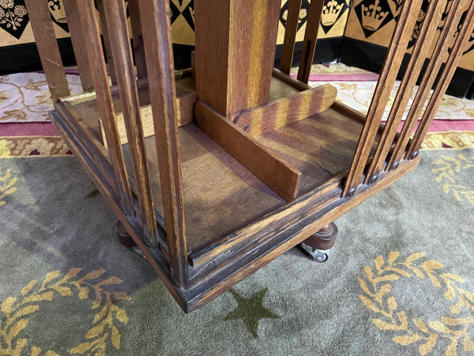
The distance from the wooden slat at (249,153) to the wooden base platform at (231,187) is 70 mm.
The camera is separated from the horizontal wooden rail at (286,110) by 992 mm.
Looking at pixel (264,19) and pixel (224,252), what sits nearer the lens is pixel (224,252).
The vector from pixel (224,252) to the horizontal wooden rail at (286,110) has a length of 364 mm.
From the camera's viewpoint, the closer of pixel (13,134) and the wooden slat at (249,153) is the wooden slat at (249,153).
Measured from the camera, the wooden base platform is 845 mm away.
From the viewpoint of this photo, pixel (314,134) is 991 mm away.
